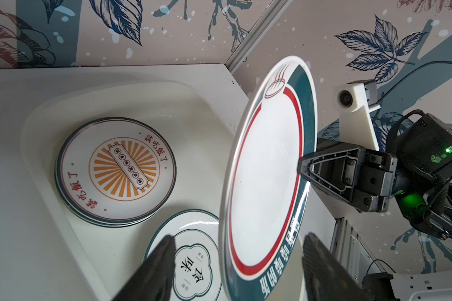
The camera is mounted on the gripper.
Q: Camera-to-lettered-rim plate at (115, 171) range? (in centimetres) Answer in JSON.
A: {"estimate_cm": 34.7}
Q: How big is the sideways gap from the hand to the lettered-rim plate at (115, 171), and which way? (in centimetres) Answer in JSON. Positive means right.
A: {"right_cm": -20.2}
